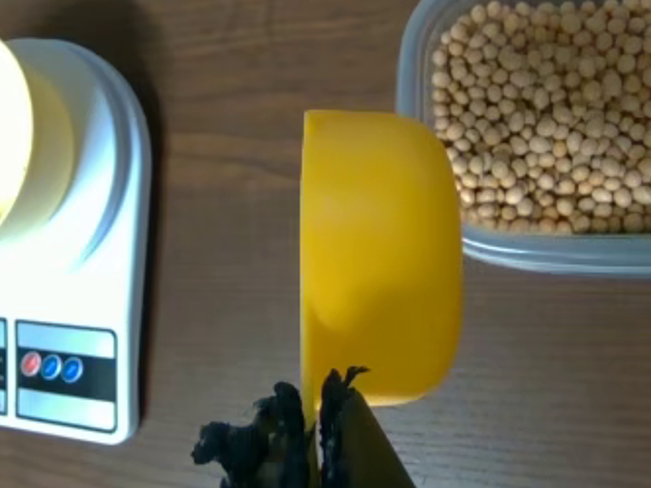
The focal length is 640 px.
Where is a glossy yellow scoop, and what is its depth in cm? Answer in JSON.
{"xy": [381, 216], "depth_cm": 10.9}
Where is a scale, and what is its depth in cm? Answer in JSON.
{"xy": [28, 310], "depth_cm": 35.2}
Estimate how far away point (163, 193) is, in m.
0.357
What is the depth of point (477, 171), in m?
0.241
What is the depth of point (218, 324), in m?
0.337
